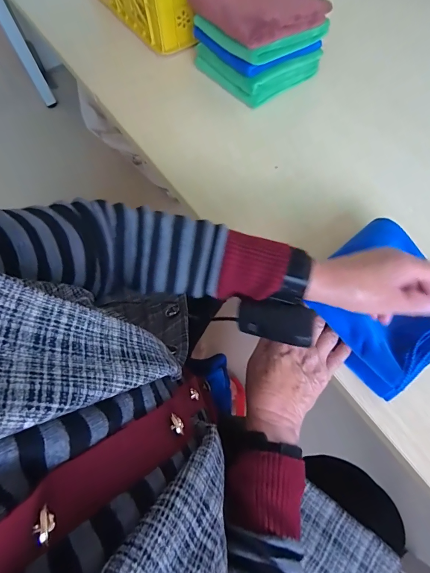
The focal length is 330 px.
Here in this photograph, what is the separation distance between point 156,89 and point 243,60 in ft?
0.755

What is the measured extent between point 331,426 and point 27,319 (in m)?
0.827

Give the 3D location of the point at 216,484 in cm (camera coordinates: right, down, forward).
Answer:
(0.1, 12.7, 22.0)

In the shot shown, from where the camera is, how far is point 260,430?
0.331 metres

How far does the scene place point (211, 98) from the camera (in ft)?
2.056

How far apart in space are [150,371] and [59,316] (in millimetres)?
69

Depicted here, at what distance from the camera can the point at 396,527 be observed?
0.475 metres

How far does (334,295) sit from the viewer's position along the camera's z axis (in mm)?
305

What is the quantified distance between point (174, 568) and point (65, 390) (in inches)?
4.12

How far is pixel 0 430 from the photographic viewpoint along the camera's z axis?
5.72 inches

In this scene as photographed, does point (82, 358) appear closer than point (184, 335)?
Yes

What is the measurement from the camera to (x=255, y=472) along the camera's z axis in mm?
307

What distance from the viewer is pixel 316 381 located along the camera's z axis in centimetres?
36.7

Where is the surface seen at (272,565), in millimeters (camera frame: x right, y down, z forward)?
(45, 218, 272)

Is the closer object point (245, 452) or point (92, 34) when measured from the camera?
point (245, 452)

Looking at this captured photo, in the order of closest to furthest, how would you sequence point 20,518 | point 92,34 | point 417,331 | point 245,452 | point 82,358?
point 20,518
point 82,358
point 245,452
point 417,331
point 92,34

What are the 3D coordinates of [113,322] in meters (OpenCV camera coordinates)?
(-0.069, 0.023, 0.226)

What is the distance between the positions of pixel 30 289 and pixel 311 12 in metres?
0.585

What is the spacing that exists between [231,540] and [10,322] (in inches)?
10.03

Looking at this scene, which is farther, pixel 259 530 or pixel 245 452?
pixel 245 452

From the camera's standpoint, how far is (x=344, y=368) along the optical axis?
0.393 meters

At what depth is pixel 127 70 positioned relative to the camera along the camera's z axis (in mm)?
668

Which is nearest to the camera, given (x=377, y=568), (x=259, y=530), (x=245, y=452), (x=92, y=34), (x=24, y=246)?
(x=24, y=246)
